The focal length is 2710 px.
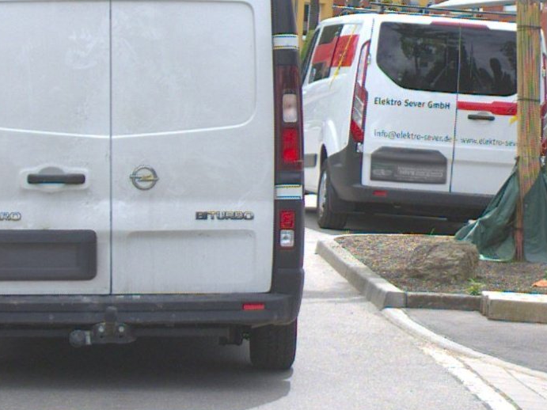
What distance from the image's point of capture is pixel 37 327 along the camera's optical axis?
40.0 feet

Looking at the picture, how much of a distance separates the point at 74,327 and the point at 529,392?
230 centimetres

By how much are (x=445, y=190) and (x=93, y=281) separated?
11451 millimetres

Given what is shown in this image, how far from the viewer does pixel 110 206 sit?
12.3 metres

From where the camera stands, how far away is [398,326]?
15699 mm

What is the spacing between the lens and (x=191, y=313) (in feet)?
40.3

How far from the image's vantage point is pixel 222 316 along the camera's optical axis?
40.1 feet

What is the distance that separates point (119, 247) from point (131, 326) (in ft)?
1.25

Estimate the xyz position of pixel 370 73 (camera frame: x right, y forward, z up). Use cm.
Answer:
(84, 2358, 114)

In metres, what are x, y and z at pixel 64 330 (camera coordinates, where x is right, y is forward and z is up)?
(-0.94, 12.22, -0.56)

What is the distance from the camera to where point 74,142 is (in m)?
12.3

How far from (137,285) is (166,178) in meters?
0.50

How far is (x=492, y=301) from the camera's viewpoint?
16.3 metres

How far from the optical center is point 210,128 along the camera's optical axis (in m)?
12.3

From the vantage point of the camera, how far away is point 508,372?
13815mm

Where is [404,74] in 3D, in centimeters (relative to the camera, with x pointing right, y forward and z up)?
(114, 2351, 113)
